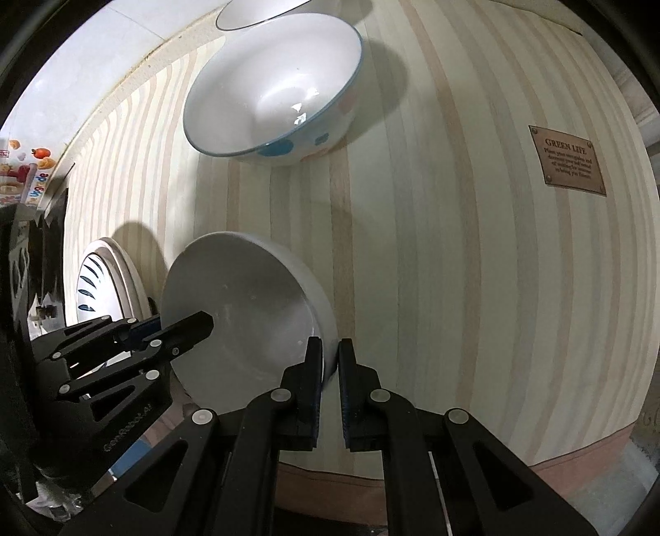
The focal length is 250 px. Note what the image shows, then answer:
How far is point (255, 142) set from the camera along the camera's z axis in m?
0.171

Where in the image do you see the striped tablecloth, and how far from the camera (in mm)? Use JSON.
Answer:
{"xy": [453, 247], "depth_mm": 142}

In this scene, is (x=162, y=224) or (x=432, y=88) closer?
(x=432, y=88)

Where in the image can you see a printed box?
(24, 173)

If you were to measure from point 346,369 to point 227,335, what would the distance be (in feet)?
0.331

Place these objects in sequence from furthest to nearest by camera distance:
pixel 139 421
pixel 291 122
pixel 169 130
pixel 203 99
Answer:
pixel 169 130, pixel 291 122, pixel 203 99, pixel 139 421

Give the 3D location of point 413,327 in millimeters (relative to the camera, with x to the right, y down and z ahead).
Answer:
(54, 30, 152)

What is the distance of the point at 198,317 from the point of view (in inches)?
5.64

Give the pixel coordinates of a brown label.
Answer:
[571,161]

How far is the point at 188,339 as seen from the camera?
0.130 metres

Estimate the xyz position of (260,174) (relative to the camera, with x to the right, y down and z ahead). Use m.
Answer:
(-0.049, -0.078, 0.173)

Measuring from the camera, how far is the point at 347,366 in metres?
0.096

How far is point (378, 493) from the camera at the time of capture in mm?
165

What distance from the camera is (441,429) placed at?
0.064 metres

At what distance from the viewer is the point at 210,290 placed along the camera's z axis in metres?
0.151

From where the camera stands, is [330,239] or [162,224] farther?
[162,224]

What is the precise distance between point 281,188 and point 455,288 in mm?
133

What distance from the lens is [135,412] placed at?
0.065 metres

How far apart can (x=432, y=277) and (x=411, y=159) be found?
7.6 cm

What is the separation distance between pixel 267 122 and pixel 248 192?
0.193 feet
